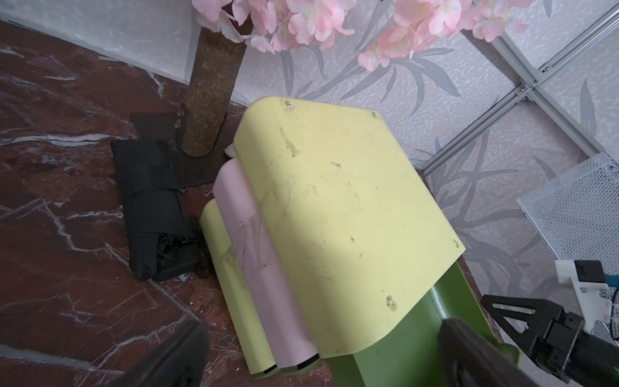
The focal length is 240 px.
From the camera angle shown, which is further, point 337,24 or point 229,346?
point 229,346

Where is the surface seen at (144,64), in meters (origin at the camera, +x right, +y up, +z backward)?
(-0.306, 0.225, -0.472)

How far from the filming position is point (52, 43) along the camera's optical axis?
398 millimetres

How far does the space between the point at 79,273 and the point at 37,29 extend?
38.6 cm

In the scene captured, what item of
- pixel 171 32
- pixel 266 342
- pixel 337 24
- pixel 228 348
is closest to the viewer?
pixel 337 24

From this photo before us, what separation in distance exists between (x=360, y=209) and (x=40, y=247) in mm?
331

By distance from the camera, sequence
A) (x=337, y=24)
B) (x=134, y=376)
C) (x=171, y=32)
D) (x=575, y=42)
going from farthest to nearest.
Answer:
(x=575, y=42)
(x=171, y=32)
(x=337, y=24)
(x=134, y=376)

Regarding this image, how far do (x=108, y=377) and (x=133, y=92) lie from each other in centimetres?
38.4

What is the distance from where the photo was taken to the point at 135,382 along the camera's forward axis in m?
0.066

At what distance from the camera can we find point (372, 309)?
154mm

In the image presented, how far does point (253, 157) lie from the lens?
20.7cm

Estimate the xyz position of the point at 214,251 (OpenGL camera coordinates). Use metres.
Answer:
(-0.115, -0.067, -0.307)

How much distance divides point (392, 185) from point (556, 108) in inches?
27.69

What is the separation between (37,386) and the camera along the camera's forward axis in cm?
22.1

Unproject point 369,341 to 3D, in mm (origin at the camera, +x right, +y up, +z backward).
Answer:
(37, -85, -148)

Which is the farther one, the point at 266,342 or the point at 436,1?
the point at 266,342

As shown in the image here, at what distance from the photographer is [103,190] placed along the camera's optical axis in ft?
1.074

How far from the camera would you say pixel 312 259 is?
168 millimetres

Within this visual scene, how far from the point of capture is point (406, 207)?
0.772 feet

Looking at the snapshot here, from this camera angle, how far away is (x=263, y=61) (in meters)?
0.526

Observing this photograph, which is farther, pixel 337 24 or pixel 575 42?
pixel 575 42

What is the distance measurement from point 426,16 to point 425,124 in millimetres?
630

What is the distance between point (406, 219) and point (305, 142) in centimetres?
11.6
